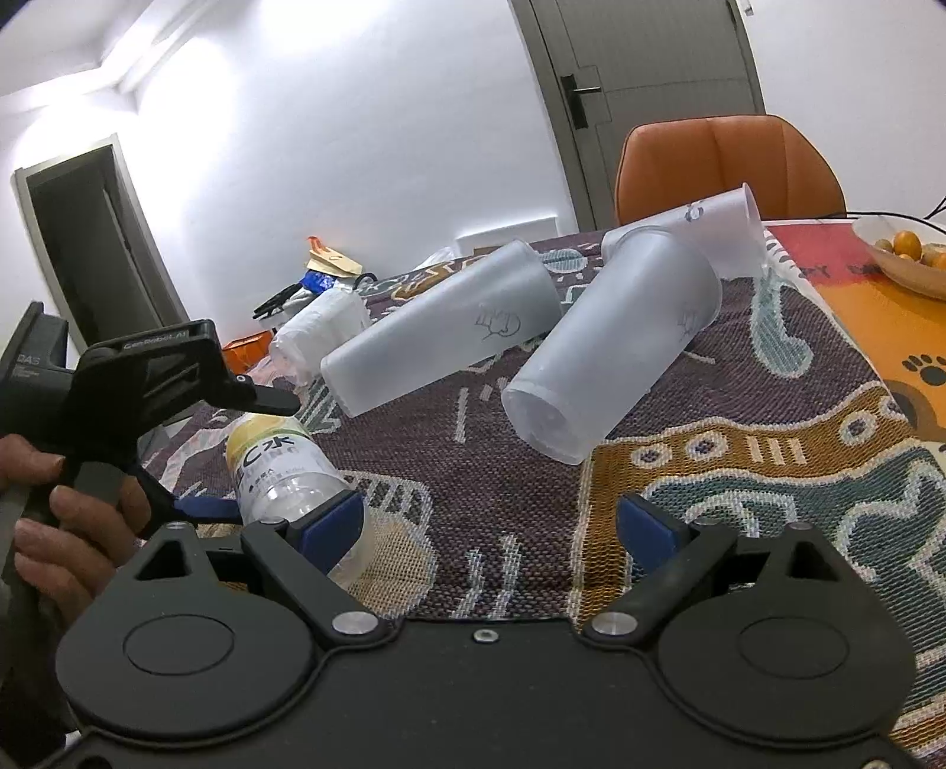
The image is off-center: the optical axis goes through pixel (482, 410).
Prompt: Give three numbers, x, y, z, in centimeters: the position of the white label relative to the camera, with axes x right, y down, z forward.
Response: -10.5, 3.3, 20.4

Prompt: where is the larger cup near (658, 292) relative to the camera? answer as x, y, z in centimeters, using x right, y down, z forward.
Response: 9.9, -5.7, 23.6

